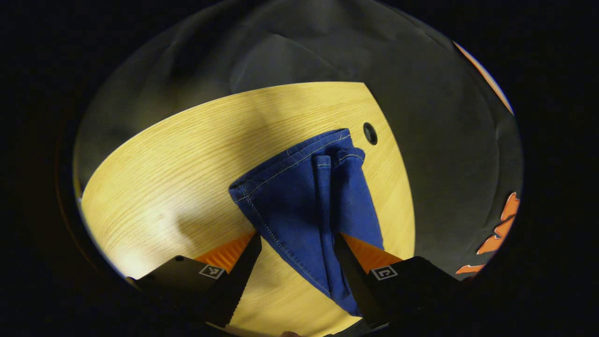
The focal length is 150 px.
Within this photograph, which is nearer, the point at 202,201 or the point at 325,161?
the point at 202,201

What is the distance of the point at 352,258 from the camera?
95 mm

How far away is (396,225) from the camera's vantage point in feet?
1.110

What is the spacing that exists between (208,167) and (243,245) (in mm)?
89

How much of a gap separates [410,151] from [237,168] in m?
0.458

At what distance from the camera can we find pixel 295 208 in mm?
163

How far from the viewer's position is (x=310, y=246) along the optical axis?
163mm

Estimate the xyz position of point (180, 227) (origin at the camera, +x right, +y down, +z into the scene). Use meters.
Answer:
(-0.113, 0.061, 0.100)

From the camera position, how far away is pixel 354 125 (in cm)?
26.6

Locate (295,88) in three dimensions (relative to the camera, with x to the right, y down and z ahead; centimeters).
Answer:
(-0.6, -14.4, 19.6)

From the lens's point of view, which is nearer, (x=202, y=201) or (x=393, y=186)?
(x=202, y=201)

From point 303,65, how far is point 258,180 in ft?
1.630

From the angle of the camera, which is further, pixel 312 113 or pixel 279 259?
pixel 312 113

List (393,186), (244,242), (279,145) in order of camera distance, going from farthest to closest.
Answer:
(393,186)
(279,145)
(244,242)

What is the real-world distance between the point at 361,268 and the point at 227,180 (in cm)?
14.4

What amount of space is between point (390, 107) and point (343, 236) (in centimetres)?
40.4

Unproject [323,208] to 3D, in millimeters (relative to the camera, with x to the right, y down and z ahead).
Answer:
(31, 53, 178)

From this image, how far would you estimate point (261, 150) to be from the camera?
0.522 feet

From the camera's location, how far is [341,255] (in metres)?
0.121

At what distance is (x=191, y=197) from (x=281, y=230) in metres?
0.102

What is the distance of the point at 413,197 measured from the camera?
1.381 ft

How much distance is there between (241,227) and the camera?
0.134 metres

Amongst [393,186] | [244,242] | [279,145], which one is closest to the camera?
[244,242]
